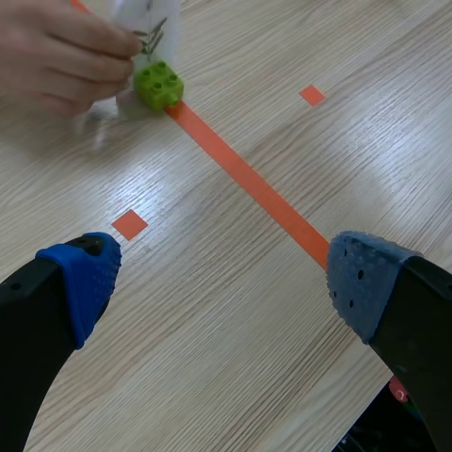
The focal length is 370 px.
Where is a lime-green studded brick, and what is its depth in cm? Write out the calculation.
Location: (158, 85)
Endpoints: (144, 69), (175, 104)
Size in the image = √((175 - 144)² + (104 - 69)²) = 47 px
Real size ≈ 3.9 cm
Distance from the camera = focal length × real size / size in the image = 370 × 3.9 / 47 = 30.7 cm
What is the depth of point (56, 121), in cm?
31.2
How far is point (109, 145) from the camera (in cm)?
30.8
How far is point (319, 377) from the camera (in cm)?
25.5
